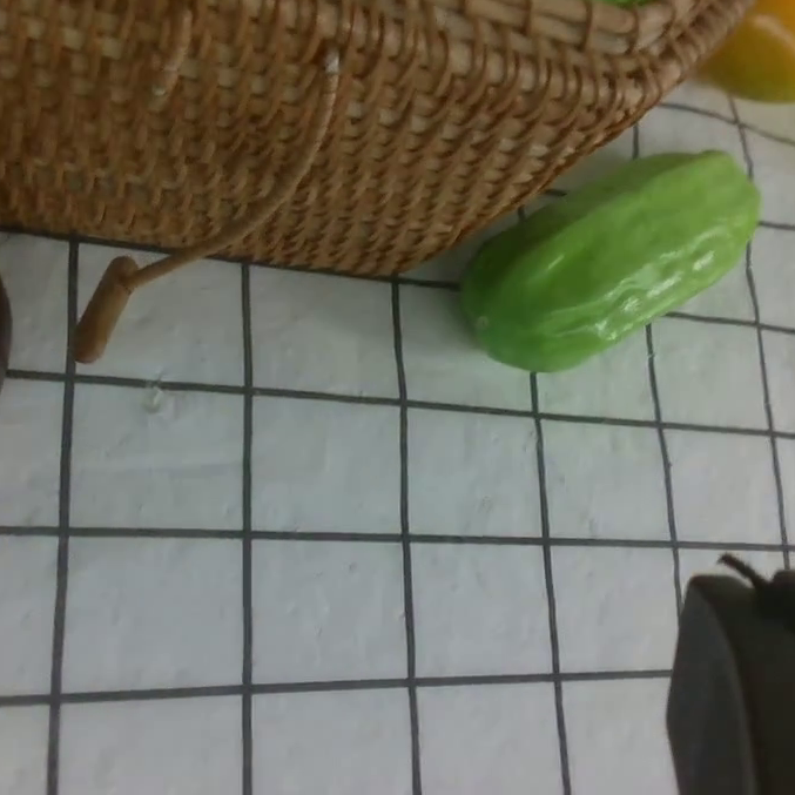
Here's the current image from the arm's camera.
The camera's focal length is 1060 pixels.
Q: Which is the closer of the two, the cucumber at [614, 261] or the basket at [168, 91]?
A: the basket
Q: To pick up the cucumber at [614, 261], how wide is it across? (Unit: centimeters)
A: 4.6 cm
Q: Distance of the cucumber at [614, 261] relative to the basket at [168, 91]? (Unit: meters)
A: 0.158 m
